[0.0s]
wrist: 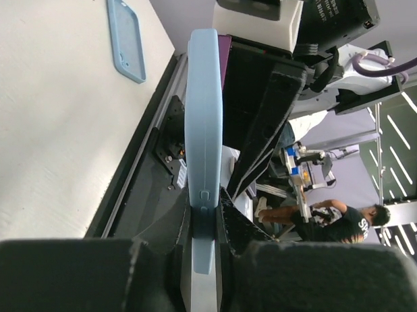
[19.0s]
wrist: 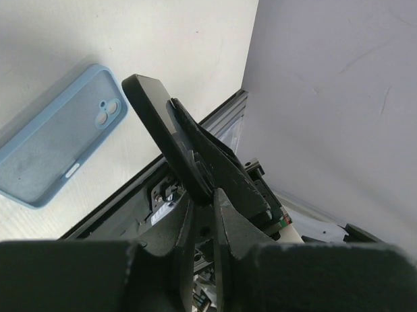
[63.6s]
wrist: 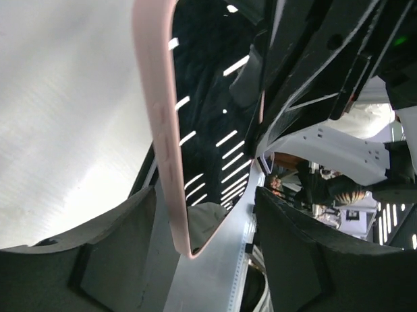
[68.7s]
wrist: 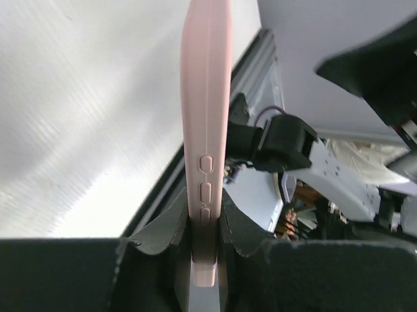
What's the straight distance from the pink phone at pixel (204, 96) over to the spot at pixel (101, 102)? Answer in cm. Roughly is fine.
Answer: around 22 cm
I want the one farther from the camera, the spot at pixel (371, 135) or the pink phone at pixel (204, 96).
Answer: the spot at pixel (371, 135)
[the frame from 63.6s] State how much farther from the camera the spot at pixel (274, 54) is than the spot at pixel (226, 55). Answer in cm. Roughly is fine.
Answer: around 7 cm
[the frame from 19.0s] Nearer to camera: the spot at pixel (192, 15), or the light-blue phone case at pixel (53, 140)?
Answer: the light-blue phone case at pixel (53, 140)
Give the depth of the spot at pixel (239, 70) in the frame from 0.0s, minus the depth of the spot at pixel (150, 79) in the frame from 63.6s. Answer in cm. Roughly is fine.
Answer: 11 cm
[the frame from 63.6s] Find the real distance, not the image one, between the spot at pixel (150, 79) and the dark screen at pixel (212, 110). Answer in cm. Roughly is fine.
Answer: around 3 cm
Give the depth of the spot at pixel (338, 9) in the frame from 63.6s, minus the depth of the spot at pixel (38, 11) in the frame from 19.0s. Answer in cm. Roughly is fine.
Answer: -5 cm
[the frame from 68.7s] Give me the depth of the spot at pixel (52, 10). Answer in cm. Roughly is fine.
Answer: around 21 cm
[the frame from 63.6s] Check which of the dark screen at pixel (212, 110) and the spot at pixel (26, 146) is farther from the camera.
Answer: the spot at pixel (26, 146)
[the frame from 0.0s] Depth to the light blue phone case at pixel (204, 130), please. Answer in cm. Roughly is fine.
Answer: around 9 cm
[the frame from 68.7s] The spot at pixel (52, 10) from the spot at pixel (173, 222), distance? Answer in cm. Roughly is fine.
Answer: around 21 cm
